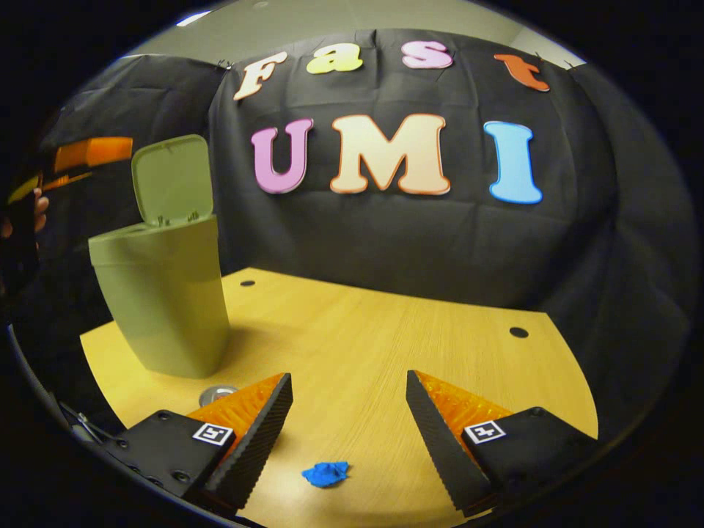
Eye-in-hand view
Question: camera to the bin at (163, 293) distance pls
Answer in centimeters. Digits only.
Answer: 23.4

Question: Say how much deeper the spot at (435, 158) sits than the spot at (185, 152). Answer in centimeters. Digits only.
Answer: 23.7

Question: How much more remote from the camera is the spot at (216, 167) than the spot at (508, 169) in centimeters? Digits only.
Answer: 37.6

